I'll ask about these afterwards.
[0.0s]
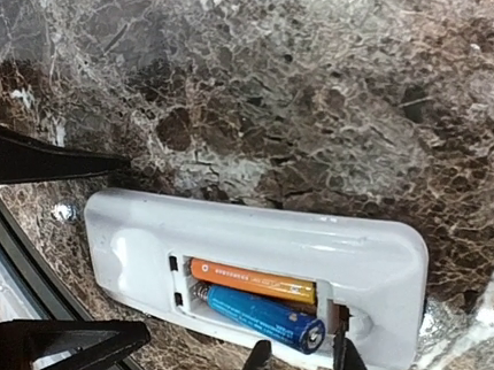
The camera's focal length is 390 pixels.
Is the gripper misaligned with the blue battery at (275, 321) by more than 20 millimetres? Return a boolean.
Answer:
false
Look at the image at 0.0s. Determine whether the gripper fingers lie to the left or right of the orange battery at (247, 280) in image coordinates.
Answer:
right
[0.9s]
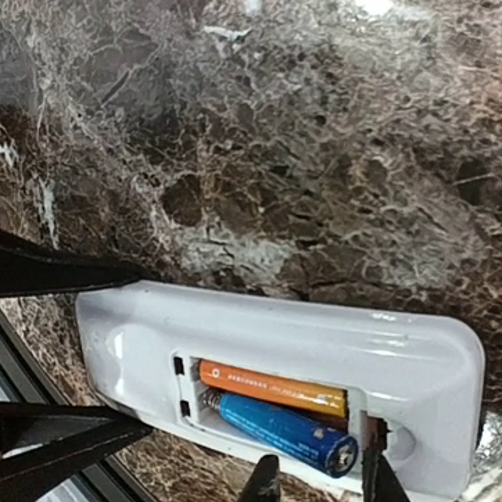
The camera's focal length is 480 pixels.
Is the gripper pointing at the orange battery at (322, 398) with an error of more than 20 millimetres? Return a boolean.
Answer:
false
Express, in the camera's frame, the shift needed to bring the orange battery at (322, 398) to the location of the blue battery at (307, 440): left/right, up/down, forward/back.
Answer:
left: 4 millimetres, down: 10 millimetres and back: 1 millimetre
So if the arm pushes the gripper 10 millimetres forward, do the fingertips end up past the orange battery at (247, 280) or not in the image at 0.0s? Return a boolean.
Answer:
false
